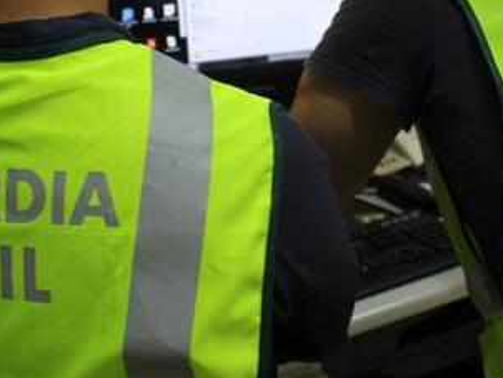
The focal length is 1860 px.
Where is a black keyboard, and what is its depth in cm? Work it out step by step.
Pixel: (400, 250)
Edges: (360, 263), (447, 235)
Size in pixels = √((447 − 360)² + (263 − 235)²) = 91 px
Physical size ≈ 12.1 cm
Depth = focal length × physical size ÷ size in pixels = 1860 × 12.1 ÷ 91 = 247.3 cm
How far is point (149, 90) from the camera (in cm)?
181.2
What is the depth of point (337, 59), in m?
2.145
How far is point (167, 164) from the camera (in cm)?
179.4
